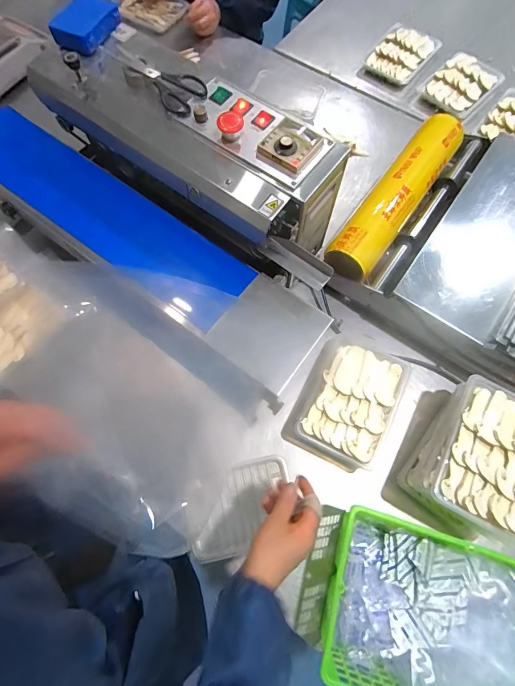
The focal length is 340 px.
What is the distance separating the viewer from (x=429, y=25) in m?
1.28

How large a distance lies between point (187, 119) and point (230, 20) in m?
0.90

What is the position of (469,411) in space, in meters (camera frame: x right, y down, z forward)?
(0.327, 0.106, 0.533)

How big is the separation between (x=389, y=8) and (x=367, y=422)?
1561mm

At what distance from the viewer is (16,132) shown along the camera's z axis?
685 mm

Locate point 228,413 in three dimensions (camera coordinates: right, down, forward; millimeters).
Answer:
(-57, 137, 665)

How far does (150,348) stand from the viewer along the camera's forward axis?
0.71 meters

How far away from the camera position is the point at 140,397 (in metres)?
0.69

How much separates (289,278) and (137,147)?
337 mm

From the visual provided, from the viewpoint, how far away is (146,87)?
566mm

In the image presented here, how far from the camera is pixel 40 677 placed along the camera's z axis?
20.0cm

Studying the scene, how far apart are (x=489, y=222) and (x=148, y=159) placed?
64.6cm

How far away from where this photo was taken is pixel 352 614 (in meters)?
0.51

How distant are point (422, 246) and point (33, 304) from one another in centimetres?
75.3

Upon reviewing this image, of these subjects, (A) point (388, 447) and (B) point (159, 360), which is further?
(B) point (159, 360)

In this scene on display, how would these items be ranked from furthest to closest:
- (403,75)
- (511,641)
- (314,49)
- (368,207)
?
1. (314,49)
2. (403,75)
3. (368,207)
4. (511,641)

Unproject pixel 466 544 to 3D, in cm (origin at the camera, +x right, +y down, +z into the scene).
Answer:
(29.5, 28.5, 48.7)

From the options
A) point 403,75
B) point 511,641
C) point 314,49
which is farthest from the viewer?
point 314,49

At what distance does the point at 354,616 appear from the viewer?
50.2cm

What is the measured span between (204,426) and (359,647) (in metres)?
0.41

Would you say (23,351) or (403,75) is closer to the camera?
(23,351)

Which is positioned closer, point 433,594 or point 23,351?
point 433,594

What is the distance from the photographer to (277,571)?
37.0 centimetres
